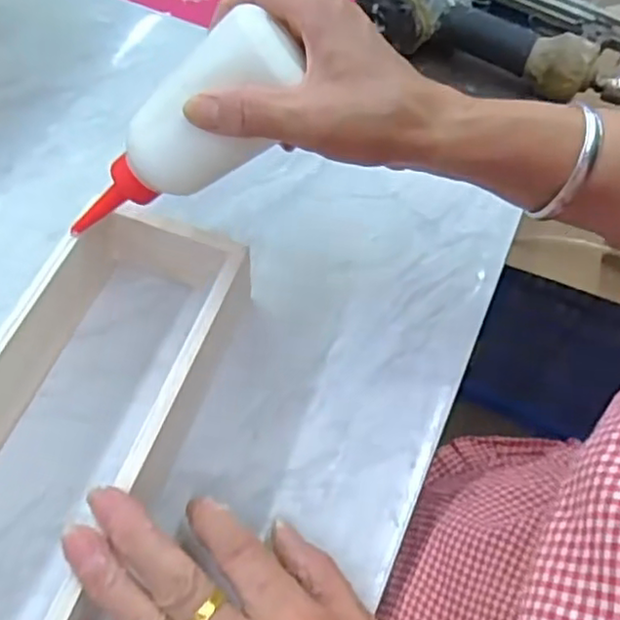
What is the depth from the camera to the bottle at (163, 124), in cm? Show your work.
Edge pixels: (272, 18), (73, 236)
Actual size across the view ≈ 15.1 cm
Size in pixels = √((272 - 73)² + (236 - 18)²) = 295 px
Focal length ≈ 660 px
Distance from the camera = focal length · actual size / size in pixels = 660 · 15.1 / 295 = 33.8 cm
